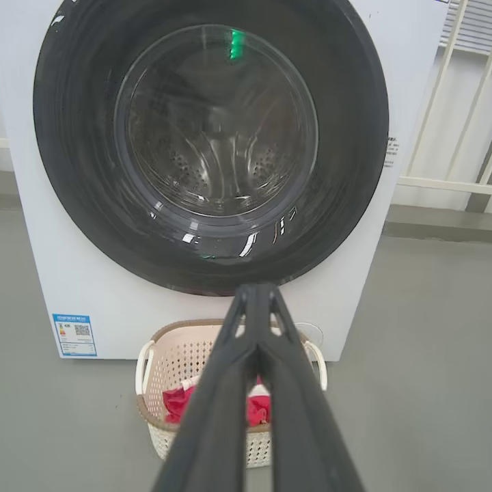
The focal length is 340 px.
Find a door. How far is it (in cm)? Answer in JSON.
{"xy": [80, 136], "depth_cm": 42.3}
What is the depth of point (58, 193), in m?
0.451
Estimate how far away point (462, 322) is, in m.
0.885
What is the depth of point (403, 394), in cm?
64.7
